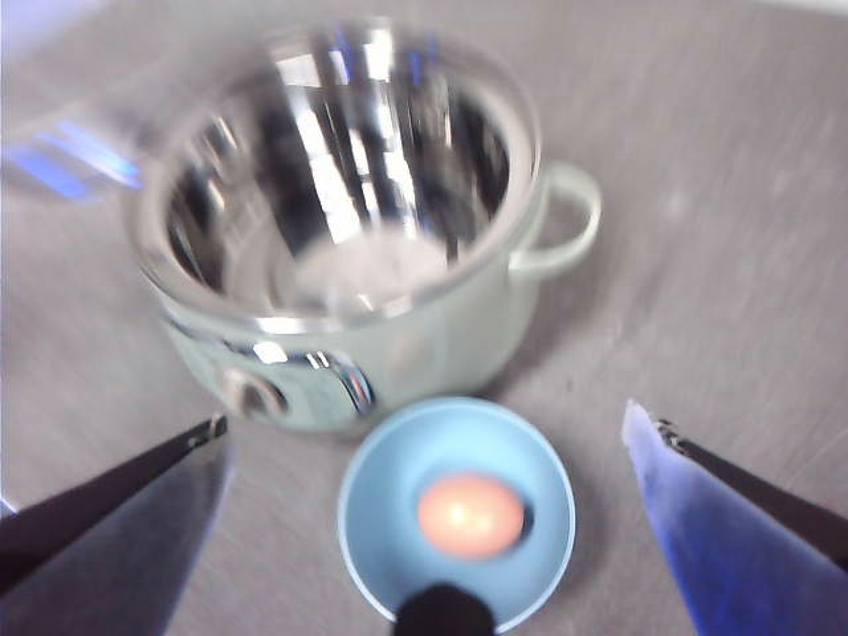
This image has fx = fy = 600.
The off-center distance of the egg at (469, 513) from the gripper centerline is 1.9 cm to the right.
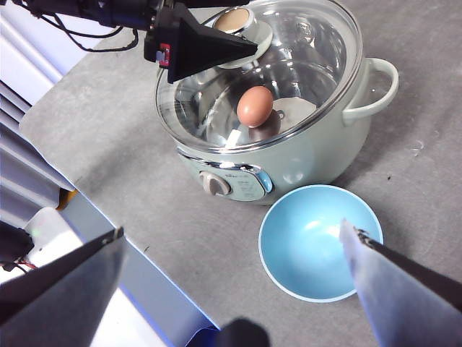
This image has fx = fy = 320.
The off-center distance of the brown egg at (255, 103) from the gripper centerline is 2.4 cm to the right.
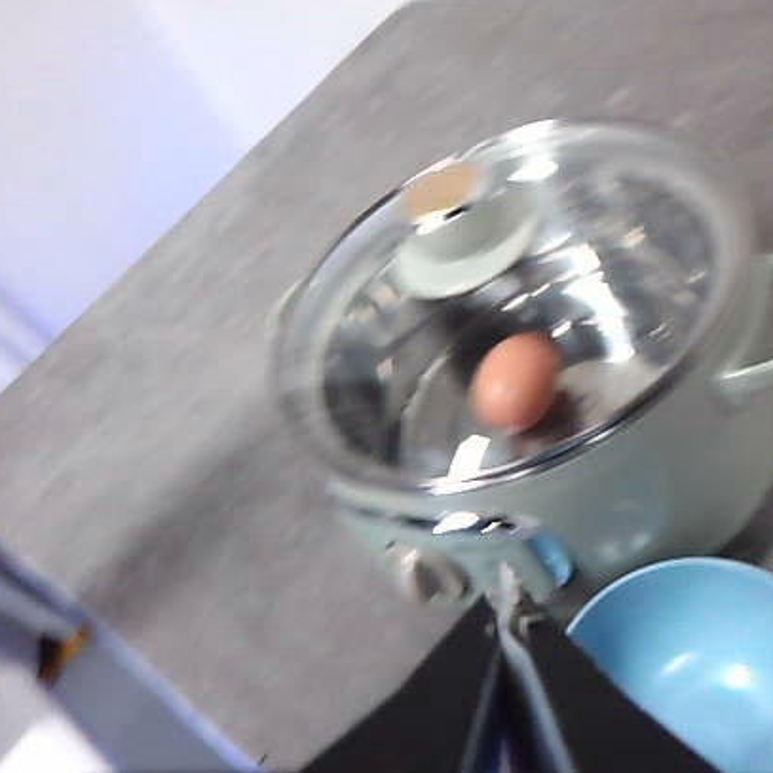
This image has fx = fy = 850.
The off-center distance of the lid at (595, 240) from the gripper centerline is 4.9 cm to the right.
